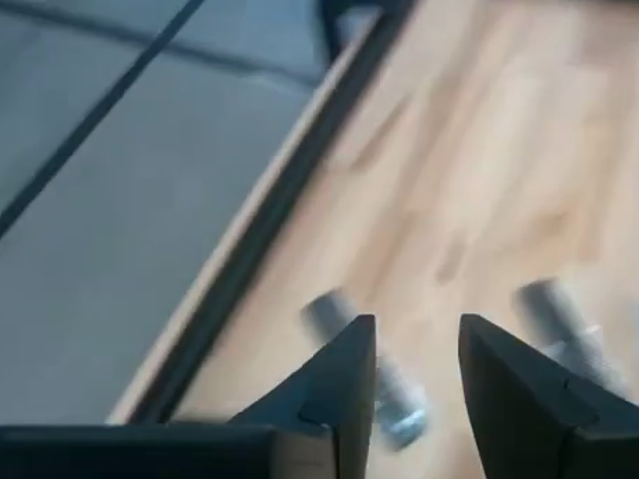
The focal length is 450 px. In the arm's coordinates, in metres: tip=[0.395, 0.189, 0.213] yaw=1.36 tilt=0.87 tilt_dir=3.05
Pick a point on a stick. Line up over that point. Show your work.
Stick: pixel (391, 396)
Going straight down, the gripper lands at: (446, 444)
Offset right in the image: about -0.037 m
Offset up in the image: about 0.032 m
Image right, in the arm's axes = (cos(yaw), sin(yaw)) = (cos(1.36), sin(1.36)) = (0.209, 0.978)
Image up, in the arm's axes = (-sin(yaw), cos(yaw)) = (-0.978, 0.209)
Move = offset right * image right + offset up * image up = -0.037 * (0.209, 0.978) + 0.032 * (-0.978, 0.209) = (-0.039, -0.029) m
Target = tip + move = (0.395, 0.189) + (-0.039, -0.029) = (0.356, 0.160) m
Length of the move = sqrt((-0.039)^2 + (-0.029)^2) = 0.049 m
Lined up before moving (within 0.02 m)? 0.049 >= 0.02, so no
